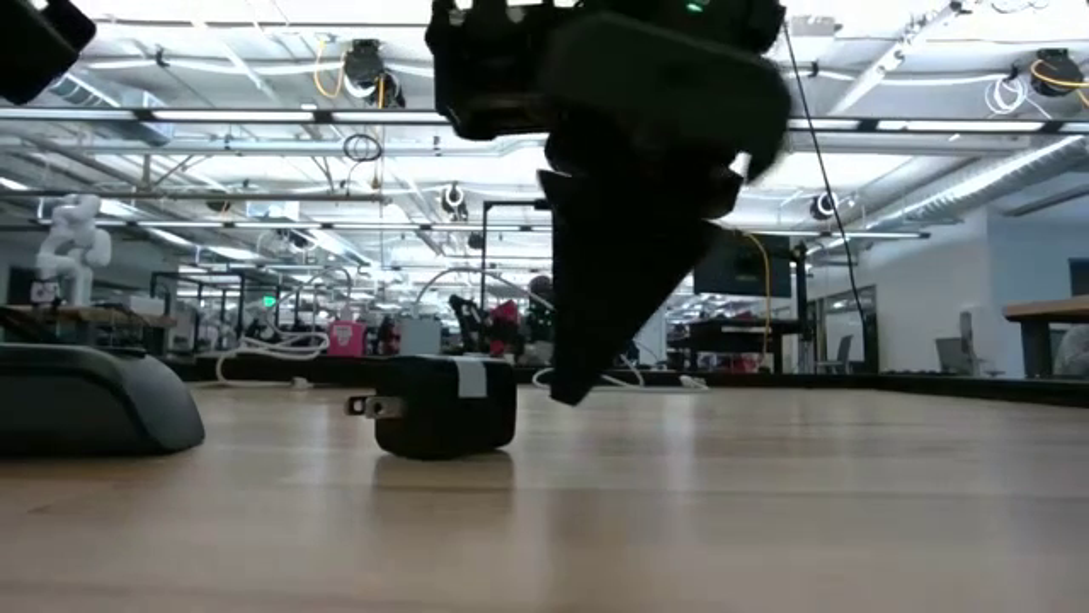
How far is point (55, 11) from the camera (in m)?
0.277
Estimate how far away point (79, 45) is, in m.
0.280
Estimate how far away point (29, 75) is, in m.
0.274
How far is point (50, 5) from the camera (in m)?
0.274
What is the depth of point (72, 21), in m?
0.279
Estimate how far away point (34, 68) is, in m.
0.275
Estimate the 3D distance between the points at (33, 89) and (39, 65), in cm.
1.2
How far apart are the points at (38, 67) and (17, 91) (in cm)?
1.5
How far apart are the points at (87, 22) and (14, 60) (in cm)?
3.9
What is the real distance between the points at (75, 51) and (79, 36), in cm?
0.8
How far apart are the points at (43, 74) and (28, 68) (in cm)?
0.7
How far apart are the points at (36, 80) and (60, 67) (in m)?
0.013
